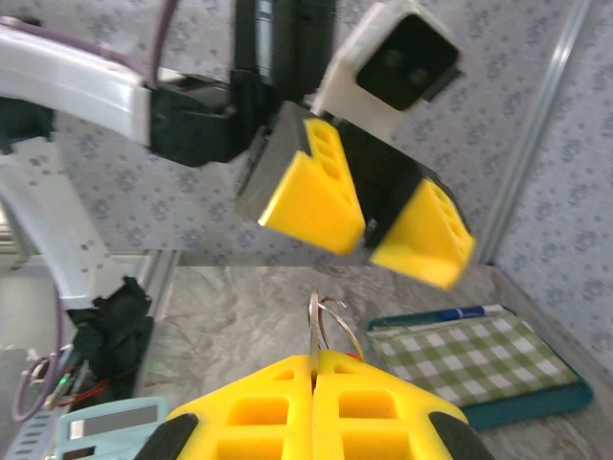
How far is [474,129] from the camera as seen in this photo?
0.768 m

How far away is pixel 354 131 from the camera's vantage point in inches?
7.96

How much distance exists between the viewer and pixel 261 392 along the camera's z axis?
0.233ft

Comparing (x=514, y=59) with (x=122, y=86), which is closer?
(x=122, y=86)

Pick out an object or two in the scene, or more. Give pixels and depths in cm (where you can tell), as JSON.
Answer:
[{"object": "green checked mat", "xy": [469, 360], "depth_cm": 60.4}, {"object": "blue pen", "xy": [462, 313], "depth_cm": 69.1}, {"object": "silver split-wire keyring", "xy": [313, 326]}]

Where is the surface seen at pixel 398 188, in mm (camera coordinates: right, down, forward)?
(54, -25, 223)

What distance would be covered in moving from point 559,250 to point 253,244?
0.625m

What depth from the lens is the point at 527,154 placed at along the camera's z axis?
0.788 meters

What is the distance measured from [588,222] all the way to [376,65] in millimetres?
676

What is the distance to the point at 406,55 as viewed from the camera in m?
0.183

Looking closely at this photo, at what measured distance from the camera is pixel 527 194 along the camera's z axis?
0.814 metres

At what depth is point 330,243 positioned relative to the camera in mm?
144

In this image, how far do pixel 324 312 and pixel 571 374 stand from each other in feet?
1.340

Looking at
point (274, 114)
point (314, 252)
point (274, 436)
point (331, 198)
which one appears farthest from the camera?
point (314, 252)

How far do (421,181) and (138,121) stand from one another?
0.218 meters

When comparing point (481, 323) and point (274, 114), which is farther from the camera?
point (481, 323)

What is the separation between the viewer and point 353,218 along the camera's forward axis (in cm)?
13.9

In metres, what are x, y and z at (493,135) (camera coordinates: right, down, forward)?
(0.390, -0.199, 0.779)
